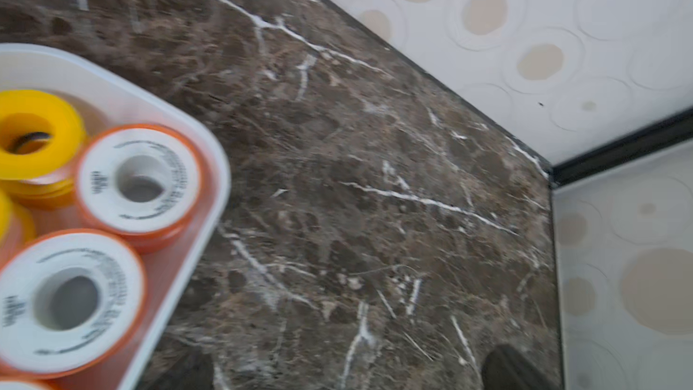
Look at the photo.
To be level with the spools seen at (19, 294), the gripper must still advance 5.9cm.
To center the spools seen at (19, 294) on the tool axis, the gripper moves 17.3cm to the left and 3.5cm down.
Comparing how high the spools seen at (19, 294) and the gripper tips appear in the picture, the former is higher.
